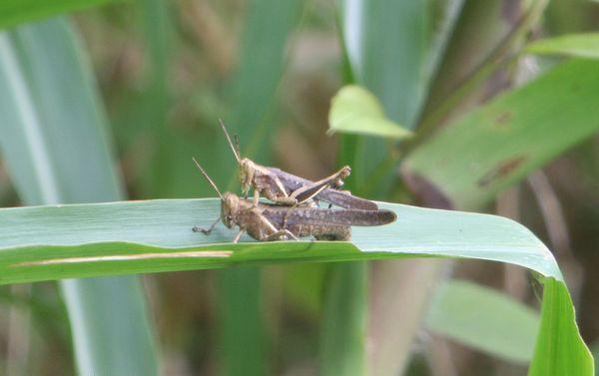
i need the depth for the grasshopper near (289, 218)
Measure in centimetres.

Estimated at 18.3 cm.

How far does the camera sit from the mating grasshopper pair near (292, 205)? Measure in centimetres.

I'd estimate 18.6 cm.

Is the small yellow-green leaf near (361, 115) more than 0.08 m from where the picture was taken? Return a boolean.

true

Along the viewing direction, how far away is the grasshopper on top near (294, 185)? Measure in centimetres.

19.1 cm.

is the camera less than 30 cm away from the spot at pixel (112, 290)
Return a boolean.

true

